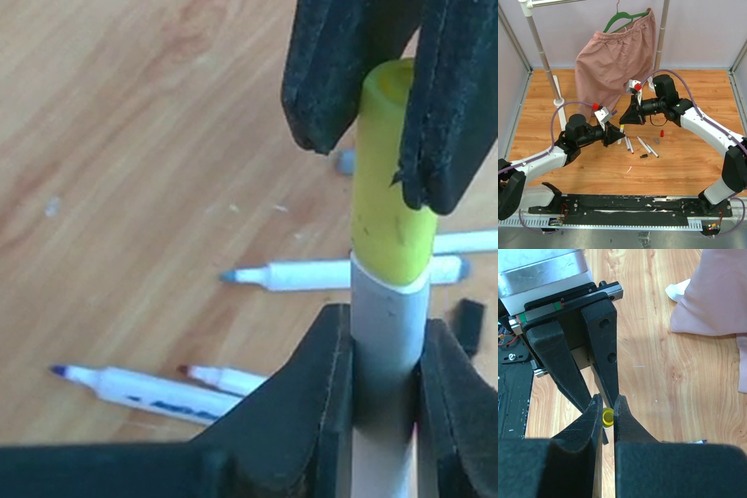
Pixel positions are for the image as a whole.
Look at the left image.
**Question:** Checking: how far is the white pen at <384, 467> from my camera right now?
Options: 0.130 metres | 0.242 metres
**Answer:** 0.130 metres

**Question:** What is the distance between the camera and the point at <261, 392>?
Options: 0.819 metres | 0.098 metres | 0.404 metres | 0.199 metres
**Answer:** 0.098 metres

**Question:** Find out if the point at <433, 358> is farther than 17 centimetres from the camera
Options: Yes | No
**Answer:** No

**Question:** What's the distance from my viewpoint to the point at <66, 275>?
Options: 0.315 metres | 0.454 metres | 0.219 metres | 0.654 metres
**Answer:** 0.315 metres

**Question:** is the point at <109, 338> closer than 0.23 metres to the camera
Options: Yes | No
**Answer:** No

